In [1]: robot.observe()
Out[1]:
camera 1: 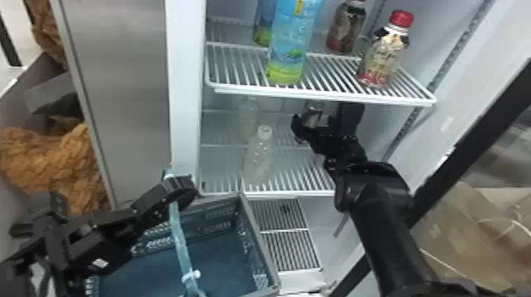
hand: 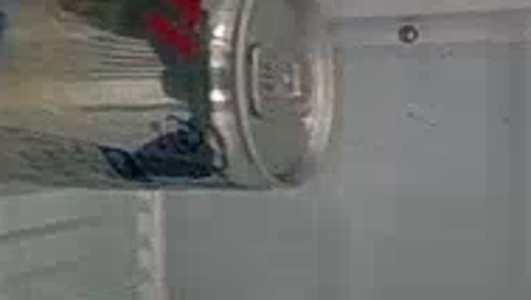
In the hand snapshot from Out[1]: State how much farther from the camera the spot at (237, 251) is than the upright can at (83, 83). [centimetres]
18.7 cm
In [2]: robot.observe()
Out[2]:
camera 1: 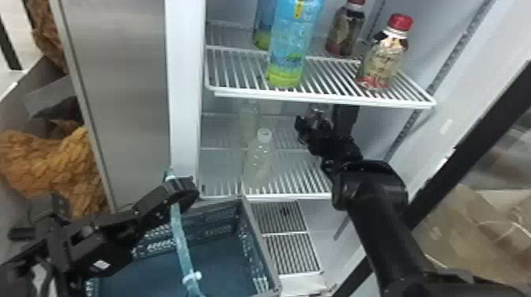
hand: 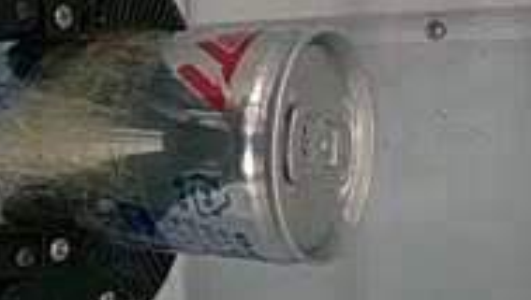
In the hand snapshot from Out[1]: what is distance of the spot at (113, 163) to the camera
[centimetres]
14.6 cm
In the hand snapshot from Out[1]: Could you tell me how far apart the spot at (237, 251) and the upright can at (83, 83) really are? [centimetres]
20.0 cm
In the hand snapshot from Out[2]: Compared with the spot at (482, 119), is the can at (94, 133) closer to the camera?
yes
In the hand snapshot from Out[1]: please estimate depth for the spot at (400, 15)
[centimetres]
27.5 cm
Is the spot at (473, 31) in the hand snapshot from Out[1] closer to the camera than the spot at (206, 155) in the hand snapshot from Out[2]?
no
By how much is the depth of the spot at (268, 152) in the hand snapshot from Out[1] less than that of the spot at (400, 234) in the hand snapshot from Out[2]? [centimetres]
14.5 cm
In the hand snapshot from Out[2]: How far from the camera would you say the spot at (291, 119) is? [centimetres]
12.1 cm
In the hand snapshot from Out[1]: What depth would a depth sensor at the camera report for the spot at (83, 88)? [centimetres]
14.0 cm
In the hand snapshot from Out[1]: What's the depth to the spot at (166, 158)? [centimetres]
13.9 cm
